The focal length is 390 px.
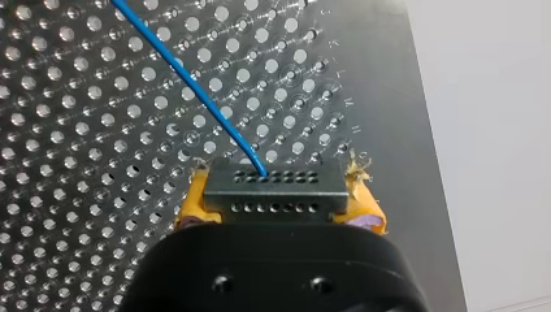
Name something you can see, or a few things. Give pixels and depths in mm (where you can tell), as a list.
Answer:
- blue cable (189, 78)
- grey connector (273, 181): 122 mm

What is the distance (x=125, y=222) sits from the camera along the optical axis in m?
0.303

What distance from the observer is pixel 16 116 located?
0.276 m

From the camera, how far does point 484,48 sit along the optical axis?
0.264 meters

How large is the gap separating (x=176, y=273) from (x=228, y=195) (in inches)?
1.67

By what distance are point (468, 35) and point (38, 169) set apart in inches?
12.51

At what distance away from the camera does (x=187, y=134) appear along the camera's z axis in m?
0.279

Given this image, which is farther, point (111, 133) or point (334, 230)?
point (111, 133)

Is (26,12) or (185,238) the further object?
(26,12)

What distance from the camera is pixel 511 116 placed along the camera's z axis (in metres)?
0.281

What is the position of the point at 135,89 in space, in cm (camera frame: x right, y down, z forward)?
(-9.5, -4.9, 26.9)

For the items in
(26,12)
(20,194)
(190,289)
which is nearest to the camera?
(190,289)

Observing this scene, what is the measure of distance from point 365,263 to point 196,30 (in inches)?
8.59

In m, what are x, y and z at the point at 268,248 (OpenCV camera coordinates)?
(-0.001, 0.019, 0.082)

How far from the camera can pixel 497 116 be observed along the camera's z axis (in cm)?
28.0

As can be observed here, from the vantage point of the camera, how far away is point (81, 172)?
0.289 meters

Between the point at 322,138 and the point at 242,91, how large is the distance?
6.6 centimetres

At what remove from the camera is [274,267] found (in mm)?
78
